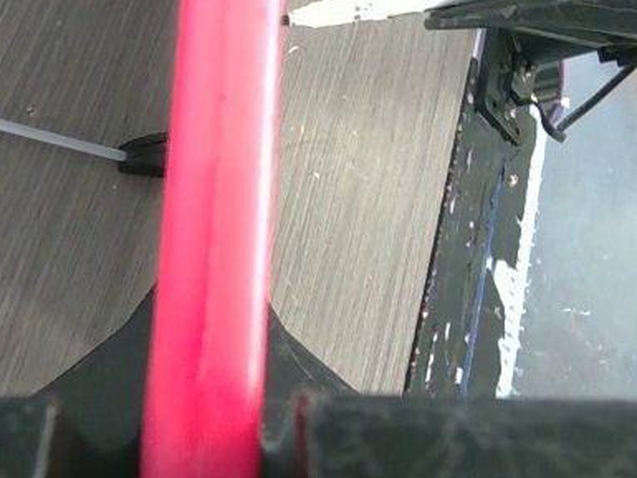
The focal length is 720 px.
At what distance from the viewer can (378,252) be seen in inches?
18.88

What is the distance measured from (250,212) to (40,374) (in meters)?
0.256

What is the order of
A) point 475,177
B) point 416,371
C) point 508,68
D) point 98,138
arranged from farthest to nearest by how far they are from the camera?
point 508,68 > point 475,177 > point 416,371 > point 98,138

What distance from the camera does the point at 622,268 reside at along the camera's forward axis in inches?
31.71

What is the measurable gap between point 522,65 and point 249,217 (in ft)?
2.015

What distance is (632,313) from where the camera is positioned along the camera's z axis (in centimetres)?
81.4

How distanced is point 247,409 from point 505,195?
57.5 cm

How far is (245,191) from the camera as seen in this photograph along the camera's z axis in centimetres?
6.5

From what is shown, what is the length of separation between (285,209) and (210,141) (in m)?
0.348

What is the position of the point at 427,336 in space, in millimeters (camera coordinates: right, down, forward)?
(73, 67, 516)

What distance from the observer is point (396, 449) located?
3.4 cm

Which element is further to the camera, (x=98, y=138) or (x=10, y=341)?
(x=98, y=138)

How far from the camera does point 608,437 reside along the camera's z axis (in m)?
0.036

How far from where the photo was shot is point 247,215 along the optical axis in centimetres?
6.5

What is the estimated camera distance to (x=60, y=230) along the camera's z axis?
11.82 inches

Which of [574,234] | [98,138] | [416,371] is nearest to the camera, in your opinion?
[98,138]

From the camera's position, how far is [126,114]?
332mm

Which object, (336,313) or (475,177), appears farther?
(475,177)

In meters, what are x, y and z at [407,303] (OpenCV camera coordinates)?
(0.058, 0.043, 0.502)

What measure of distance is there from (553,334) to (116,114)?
0.469 m

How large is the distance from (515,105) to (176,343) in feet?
1.986

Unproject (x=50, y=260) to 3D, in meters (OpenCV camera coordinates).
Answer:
(-0.115, 0.009, 0.296)

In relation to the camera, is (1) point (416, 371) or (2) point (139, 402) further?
(1) point (416, 371)
